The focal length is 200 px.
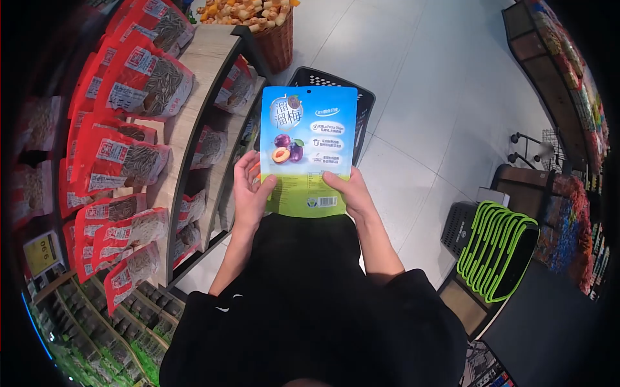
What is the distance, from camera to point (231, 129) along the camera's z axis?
80.4 cm

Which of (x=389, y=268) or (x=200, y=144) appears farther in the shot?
(x=200, y=144)

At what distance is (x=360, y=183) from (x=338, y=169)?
49 millimetres

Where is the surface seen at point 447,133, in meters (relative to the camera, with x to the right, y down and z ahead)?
(1.048, -0.535, 1.256)

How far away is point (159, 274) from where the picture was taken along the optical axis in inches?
21.32

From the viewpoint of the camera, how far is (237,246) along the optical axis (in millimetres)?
327

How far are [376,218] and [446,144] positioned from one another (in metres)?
1.397

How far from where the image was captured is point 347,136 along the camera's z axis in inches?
13.41

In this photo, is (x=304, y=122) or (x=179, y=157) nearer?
(x=304, y=122)

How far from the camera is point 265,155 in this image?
0.352m

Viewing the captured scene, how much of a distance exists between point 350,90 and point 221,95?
1.788ft

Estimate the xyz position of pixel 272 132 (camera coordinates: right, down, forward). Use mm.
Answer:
(-76, -123, 340)

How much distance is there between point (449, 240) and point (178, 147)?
5.859 ft

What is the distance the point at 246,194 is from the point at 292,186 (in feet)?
0.267

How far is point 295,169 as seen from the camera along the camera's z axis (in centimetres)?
33.9

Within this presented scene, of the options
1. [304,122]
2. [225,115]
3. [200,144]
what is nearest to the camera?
[304,122]

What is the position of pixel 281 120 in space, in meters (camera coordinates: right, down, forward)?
(-0.060, -0.144, 0.331)

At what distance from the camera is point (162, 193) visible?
0.496 m

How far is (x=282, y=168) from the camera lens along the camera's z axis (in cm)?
34.3

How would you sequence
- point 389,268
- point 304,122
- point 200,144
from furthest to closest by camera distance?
point 200,144, point 389,268, point 304,122

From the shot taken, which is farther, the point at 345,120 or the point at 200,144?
the point at 200,144

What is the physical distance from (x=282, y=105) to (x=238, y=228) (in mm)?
230

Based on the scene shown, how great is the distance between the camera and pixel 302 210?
1.157 ft
